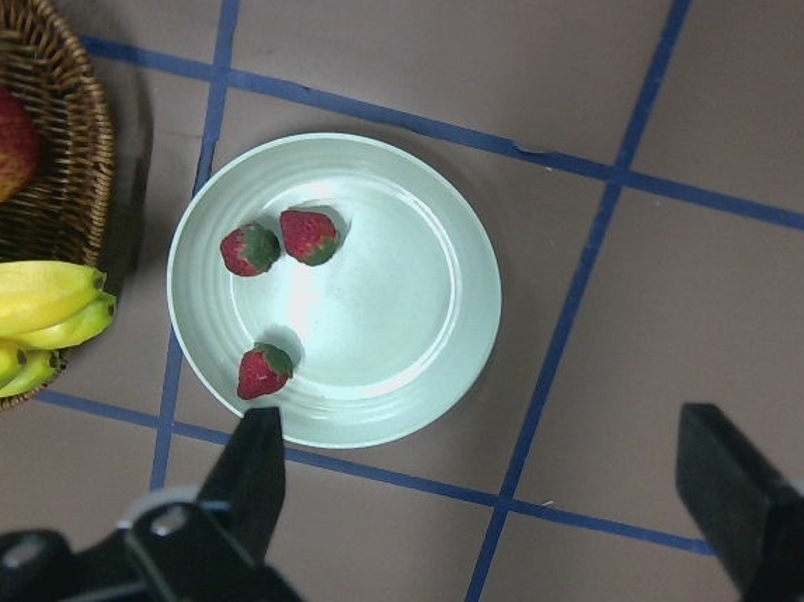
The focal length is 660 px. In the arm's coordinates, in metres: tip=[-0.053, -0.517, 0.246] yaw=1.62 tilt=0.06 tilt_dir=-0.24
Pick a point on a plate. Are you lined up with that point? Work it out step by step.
Plate: pixel (387, 327)
Where the gripper would land: (467, 226)
Offset right in the image ~ -0.050 m
Offset up in the image ~ -0.069 m
Image right, in the arm's axes = (cos(yaw), sin(yaw)) = (cos(1.62), sin(1.62)) = (-0.049, 0.999)
Image up, in the arm's axes = (-sin(yaw), cos(yaw)) = (-0.999, -0.049)
Move = offset right * image right + offset up * image up = -0.050 * (-0.049, 0.999) + (-0.069) * (-0.999, -0.049) = (0.071, -0.047) m
Target = tip + move = (-0.053, -0.517) + (0.071, -0.047) = (0.018, -0.564) m
Distance to move = sqrt(0.071**2 + (-0.047)**2) = 0.085 m
Lined up (within 0.02 m)? 0.085 >= 0.02, so no
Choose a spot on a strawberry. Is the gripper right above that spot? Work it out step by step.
Strawberry: pixel (306, 230)
Where the gripper would land: (467, 226)
Offset right in the image ~ -0.092 m
Offset up in the image ~ 0.000 m
Image right, in the arm's axes = (cos(yaw), sin(yaw)) = (cos(1.62), sin(1.62)) = (-0.049, 0.999)
Image up, in the arm's axes = (-sin(yaw), cos(yaw)) = (-0.999, -0.049)
Move = offset right * image right + offset up * image up = -0.092 * (-0.049, 0.999) + 0.000 * (-0.999, -0.049) = (0.005, -0.092) m
Target = tip + move = (-0.053, -0.517) + (0.005, -0.092) = (-0.048, -0.609) m
Distance to move = sqrt(0.005**2 + (-0.092)**2) = 0.092 m
Lined up (within 0.02 m)? 0.092 >= 0.02, so no
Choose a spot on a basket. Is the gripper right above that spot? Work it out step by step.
Basket: pixel (25, 48)
Where the gripper would land: (467, 226)
Offset right in the image ~ -0.248 m
Offset up in the image ~ 0.104 m
Image right, in the arm's axes = (cos(yaw), sin(yaw)) = (cos(1.62), sin(1.62)) = (-0.049, 0.999)
Image up, in the arm's axes = (-sin(yaw), cos(yaw)) = (-0.999, -0.049)
Move = offset right * image right + offset up * image up = -0.248 * (-0.049, 0.999) + 0.104 * (-0.999, -0.049) = (-0.092, -0.253) m
Target = tip + move = (-0.053, -0.517) + (-0.092, -0.253) = (-0.145, -0.770) m
Distance to move = sqrt((-0.092)**2 + (-0.253)**2) = 0.269 m
Lined up (within 0.02 m)? 0.269 >= 0.02, so no
